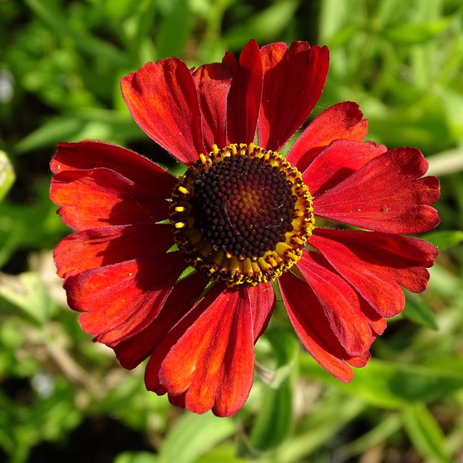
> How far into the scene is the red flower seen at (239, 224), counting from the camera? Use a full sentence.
From where the picture was taken, the red flower seen at (239, 224) is about 11.4 centimeters away.
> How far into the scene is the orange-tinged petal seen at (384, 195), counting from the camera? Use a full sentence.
From where the picture was taken, the orange-tinged petal seen at (384, 195) is about 11.8 centimeters away.
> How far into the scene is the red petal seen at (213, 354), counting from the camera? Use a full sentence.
From where the picture was taken, the red petal seen at (213, 354) is about 11.4 centimeters away.
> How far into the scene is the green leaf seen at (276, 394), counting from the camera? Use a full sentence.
From where the picture was taken, the green leaf seen at (276, 394) is about 14.5 centimeters away.
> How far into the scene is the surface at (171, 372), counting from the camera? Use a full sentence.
From where the picture was taken, the surface at (171, 372) is about 10.8 centimeters away.
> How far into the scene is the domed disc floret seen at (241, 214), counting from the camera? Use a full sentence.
From where the picture was taken, the domed disc floret seen at (241, 214) is about 11.4 centimeters away.
